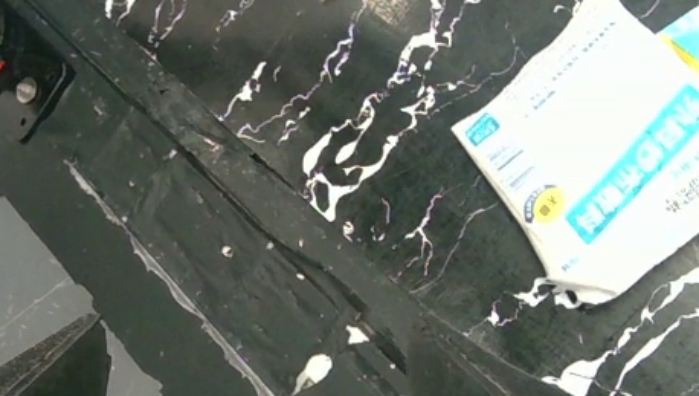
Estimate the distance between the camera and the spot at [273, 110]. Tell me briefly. The scene depth at the spot at [273, 110] is 39.7cm.
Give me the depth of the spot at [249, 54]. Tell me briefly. The spot at [249, 54] sits 41.1cm from the camera.
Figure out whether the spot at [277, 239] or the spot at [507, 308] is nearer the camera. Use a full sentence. The spot at [507, 308] and the spot at [277, 239] differ in depth, and the closer of them is the spot at [507, 308].
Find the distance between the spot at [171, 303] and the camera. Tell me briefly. The depth of the spot at [171, 303] is 40.2cm.
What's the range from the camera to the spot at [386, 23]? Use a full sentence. From the viewpoint of this photo, the spot at [386, 23] is 38.0cm away.
